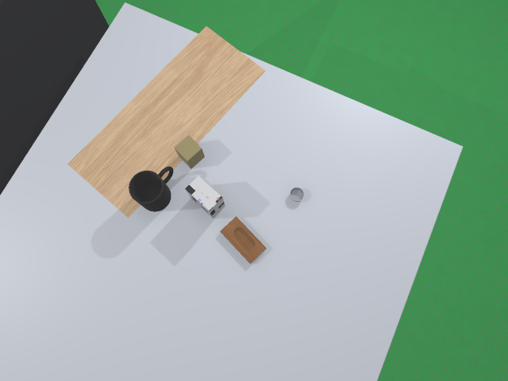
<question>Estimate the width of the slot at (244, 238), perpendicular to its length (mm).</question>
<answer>26 mm</answer>
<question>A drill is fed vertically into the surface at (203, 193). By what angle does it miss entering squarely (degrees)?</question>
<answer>0°</answer>
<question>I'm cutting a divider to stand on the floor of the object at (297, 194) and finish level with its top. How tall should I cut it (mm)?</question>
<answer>14 mm</answer>
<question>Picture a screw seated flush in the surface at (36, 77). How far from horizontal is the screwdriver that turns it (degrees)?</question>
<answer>0°</answer>
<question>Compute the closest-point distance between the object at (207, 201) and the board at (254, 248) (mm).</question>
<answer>36 mm</answer>
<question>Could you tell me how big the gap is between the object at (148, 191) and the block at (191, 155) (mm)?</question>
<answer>35 mm</answer>
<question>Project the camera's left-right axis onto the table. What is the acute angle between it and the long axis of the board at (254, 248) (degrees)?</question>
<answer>46°</answer>
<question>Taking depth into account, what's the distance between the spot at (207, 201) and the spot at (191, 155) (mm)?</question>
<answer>130 mm</answer>
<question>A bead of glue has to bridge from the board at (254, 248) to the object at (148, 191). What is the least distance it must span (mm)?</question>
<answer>144 mm</answer>
